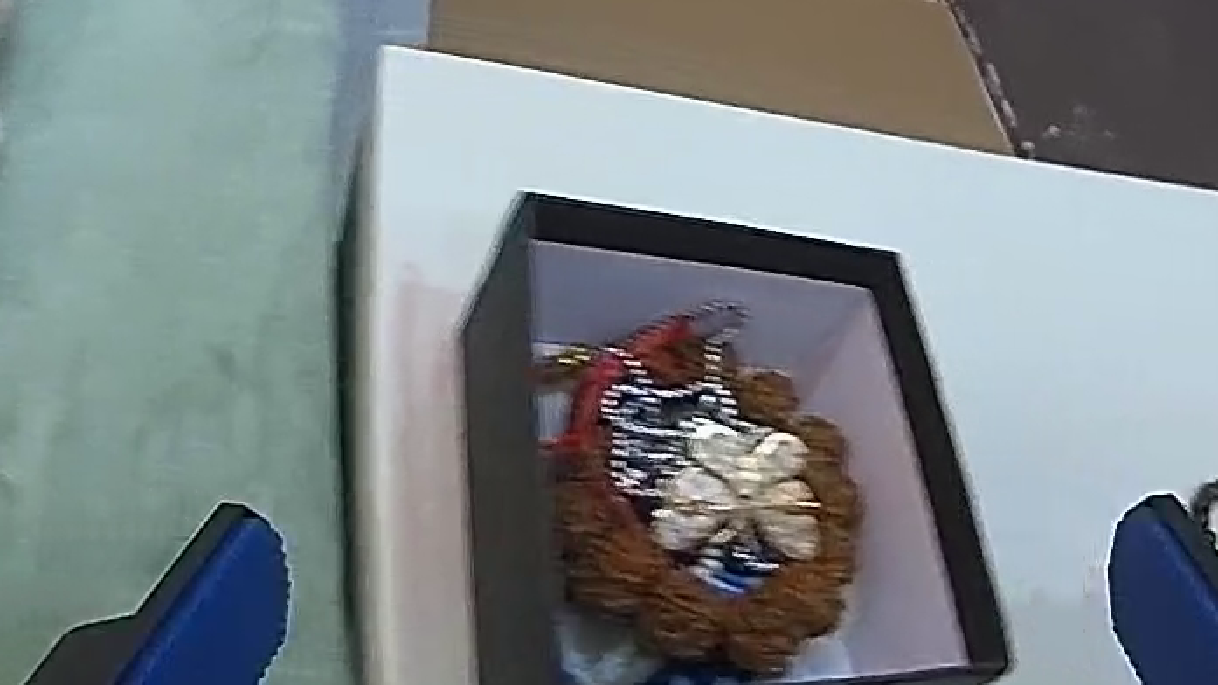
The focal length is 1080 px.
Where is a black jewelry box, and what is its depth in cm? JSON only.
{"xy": [581, 273], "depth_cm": 26.4}
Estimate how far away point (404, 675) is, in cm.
22.0
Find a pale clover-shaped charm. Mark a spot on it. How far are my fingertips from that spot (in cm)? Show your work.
Where the fingertips would meet: at (691, 496), depth ≈ 13.1 cm
Pale clover-shaped charm: at (736, 486), depth ≈ 24.7 cm
Ahead = object depth − fingertip depth = 24.7 − 13.1 = 11.6 cm
Right of the fingertips ≈ 1.0 cm
Down from the fingertips ≈ 2.9 cm
Distance = √(ahead² + right² + down²) = √(11.6² + 1.0² + 2.9²) = 12.0 cm
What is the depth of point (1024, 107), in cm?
126.0
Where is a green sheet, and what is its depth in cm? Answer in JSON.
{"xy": [37, 479], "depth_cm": 21.2}
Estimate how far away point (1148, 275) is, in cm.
43.1
